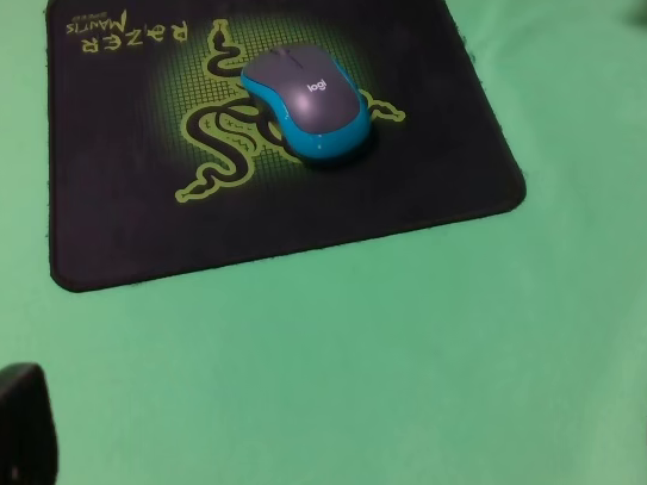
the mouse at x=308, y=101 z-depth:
41 centimeters.
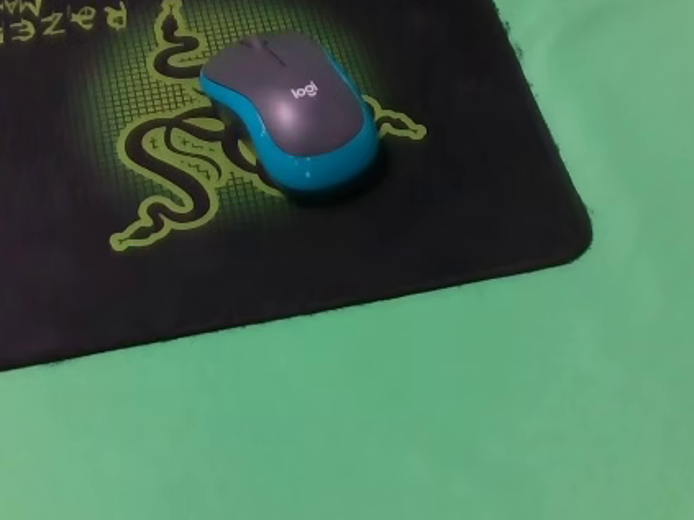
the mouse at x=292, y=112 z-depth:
42 centimeters.
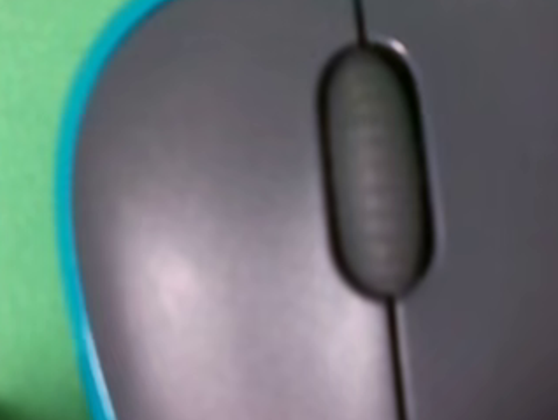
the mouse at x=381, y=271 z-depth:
8 centimeters.
